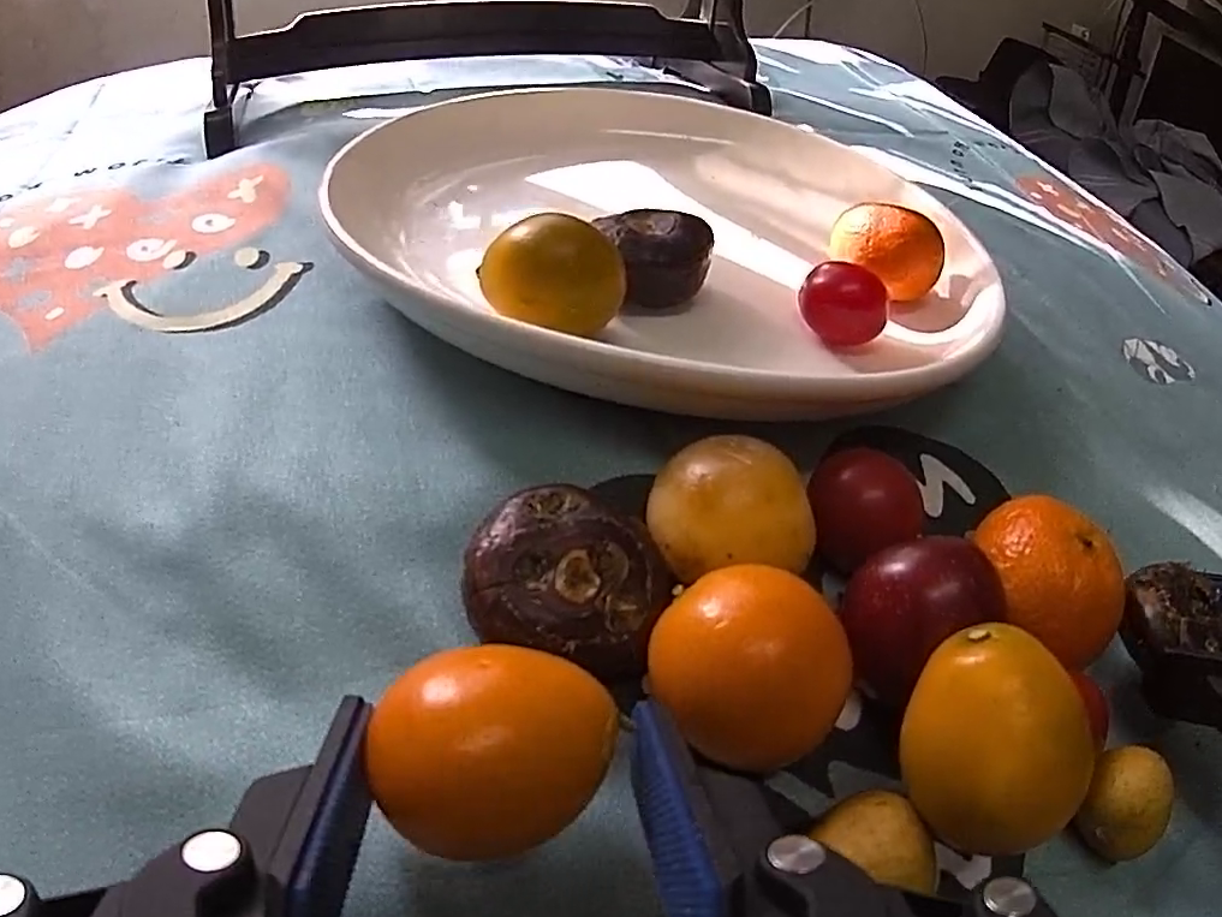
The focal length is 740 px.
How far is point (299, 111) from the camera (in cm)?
38.6
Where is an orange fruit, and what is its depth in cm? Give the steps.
Location: (490, 751)
Endpoints: (369, 724), (601, 782)
Apparent span = sqrt((601 - 369)^2 + (782 - 724)^2) = 239 px
Actual span: about 3.7 cm
Distance = focal length * actual span / apparent span = 740 * 3.7 / 239 = 11.5 cm
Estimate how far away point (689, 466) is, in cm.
15.3
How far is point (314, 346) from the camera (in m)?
0.22
